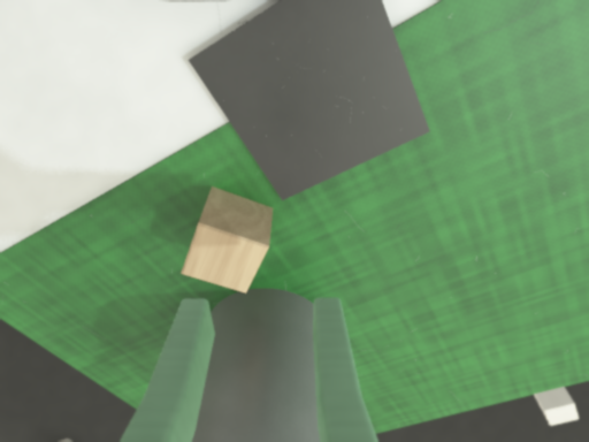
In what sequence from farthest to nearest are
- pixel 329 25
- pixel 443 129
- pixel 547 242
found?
pixel 547 242, pixel 443 129, pixel 329 25

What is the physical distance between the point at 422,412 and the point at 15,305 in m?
0.29

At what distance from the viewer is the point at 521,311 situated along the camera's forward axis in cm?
22.3

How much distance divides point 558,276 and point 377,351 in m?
0.11

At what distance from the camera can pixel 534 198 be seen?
0.18 meters

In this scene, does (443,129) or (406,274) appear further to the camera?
(406,274)

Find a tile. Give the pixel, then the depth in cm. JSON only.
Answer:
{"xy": [313, 89], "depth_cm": 14.7}

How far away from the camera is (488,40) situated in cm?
14.0

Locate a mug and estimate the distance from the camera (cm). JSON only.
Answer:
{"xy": [260, 371], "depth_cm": 17.2}

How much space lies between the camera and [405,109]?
152 mm

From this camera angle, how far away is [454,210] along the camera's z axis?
0.600 feet

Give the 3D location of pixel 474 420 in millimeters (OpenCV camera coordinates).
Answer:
(997, 1105, 2109)

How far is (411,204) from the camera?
0.18 metres

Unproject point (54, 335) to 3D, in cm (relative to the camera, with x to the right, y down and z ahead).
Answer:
(-15.1, 7.2, 24.0)

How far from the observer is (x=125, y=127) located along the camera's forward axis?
16.2cm

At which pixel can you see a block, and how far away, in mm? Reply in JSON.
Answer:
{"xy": [229, 241], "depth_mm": 156}

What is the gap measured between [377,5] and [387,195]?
0.261 ft

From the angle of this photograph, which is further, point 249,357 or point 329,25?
point 249,357

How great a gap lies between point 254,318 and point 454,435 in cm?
252.4

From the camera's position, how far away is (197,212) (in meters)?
0.18
